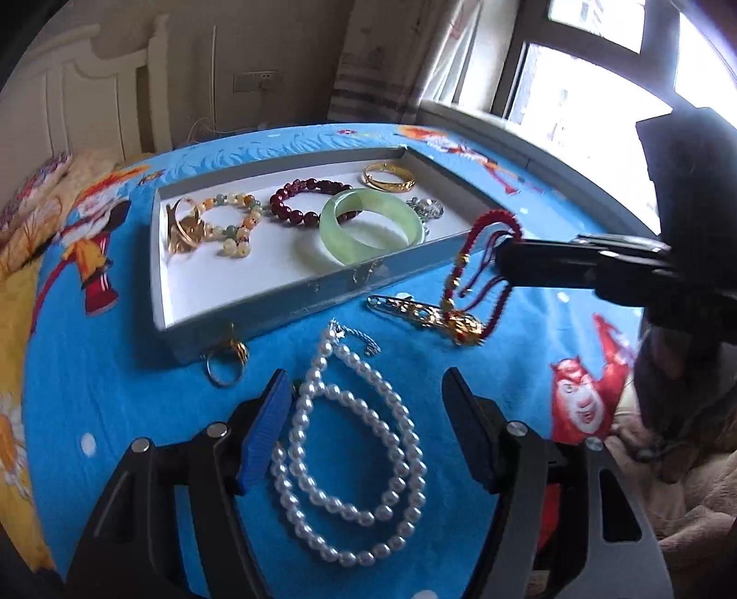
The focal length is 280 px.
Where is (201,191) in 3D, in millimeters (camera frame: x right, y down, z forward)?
(-152, -102, 215)

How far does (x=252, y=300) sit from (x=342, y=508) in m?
0.102

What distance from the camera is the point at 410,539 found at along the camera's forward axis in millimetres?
90

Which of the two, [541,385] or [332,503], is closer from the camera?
[332,503]

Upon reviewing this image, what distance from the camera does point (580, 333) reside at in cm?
18.9

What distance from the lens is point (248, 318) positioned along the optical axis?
13.3cm

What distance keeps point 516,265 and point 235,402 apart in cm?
14.0

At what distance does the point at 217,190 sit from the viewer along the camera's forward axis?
0.729 feet

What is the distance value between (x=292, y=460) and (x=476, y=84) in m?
1.135

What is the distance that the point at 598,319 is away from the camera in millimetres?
207

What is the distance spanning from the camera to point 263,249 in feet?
0.623

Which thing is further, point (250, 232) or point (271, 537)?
point (250, 232)

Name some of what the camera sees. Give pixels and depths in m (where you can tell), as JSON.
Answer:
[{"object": "gold pin", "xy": [414, 311], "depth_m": 0.172}, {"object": "gold ring", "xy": [226, 363]}, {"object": "blue cartoon bedsheet", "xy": [115, 368]}, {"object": "pearl necklace", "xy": [349, 452]}, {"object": "red braided cord bracelet", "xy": [479, 257]}]

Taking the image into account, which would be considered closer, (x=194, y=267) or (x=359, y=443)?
(x=359, y=443)

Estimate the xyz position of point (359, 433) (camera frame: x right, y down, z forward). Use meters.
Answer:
(-0.004, 0.060, 0.121)

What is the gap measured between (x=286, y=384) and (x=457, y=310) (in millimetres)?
112

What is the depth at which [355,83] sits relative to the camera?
74.6cm

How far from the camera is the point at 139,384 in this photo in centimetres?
11.2
